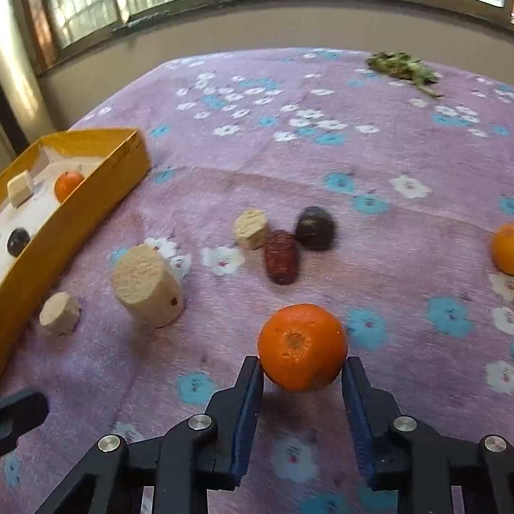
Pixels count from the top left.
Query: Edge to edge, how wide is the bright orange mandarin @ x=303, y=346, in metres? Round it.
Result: approximately 0.03 m
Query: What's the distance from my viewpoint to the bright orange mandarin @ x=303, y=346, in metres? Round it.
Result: approximately 0.11 m
